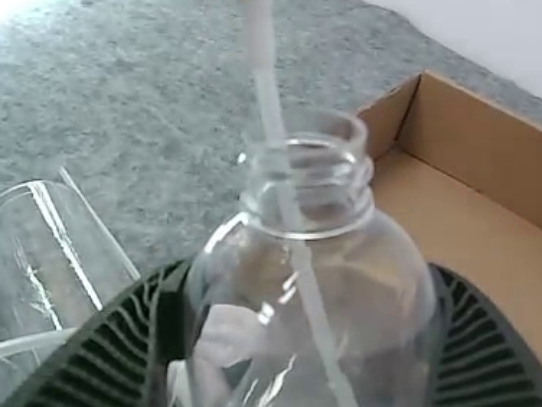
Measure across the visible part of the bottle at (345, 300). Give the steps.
Physical size ≈ 4.1 cm
Edges: (186, 300), (434, 300)
Size in the image = 434 − 186 = 248 px
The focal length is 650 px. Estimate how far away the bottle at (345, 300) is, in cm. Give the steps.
Depth = focal length × physical size / size in the image = 650 × 4.1 / 248 = 10.7 cm
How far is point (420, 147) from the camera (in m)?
0.420
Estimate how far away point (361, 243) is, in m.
0.102
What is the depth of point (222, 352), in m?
0.106
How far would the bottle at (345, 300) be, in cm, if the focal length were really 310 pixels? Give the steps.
Depth = focal length × physical size / size in the image = 310 × 4.1 / 248 = 5.1 cm
